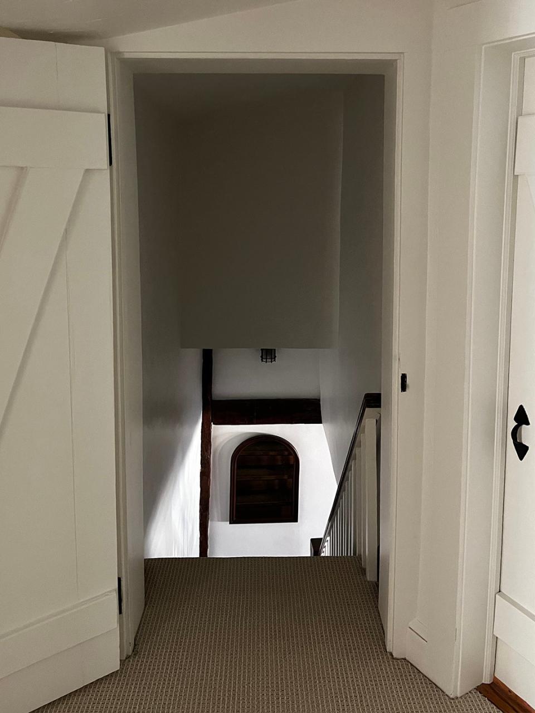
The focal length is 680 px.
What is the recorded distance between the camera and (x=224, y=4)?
2.11 metres

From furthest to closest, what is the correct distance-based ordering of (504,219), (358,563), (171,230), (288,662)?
(171,230) → (358,563) → (288,662) → (504,219)

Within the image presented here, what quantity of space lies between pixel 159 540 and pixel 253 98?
111 inches

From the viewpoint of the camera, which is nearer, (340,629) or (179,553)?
(340,629)

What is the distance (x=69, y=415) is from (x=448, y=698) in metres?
1.57

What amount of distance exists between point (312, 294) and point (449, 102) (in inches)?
116

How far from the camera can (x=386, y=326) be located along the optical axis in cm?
251

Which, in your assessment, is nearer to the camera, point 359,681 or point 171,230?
point 359,681

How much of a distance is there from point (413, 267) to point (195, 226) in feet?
9.20

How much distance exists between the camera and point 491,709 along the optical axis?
223cm

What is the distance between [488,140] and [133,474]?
1.69 metres

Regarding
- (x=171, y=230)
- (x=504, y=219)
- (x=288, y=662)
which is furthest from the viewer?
(x=171, y=230)

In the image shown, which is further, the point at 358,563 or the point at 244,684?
the point at 358,563

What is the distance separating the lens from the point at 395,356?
2.38m

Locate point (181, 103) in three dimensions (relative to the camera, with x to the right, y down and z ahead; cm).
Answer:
(-53, -155, 420)

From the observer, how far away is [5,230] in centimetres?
201

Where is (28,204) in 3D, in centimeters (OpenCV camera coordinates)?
(-71, -45, 203)

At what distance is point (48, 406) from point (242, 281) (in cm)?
301

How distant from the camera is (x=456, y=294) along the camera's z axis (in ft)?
7.15

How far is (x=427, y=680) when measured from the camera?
7.82 feet

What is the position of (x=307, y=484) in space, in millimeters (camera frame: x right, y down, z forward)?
(425, 1347, 7199)

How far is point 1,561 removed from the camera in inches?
83.4

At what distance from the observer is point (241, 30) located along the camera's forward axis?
221 centimetres
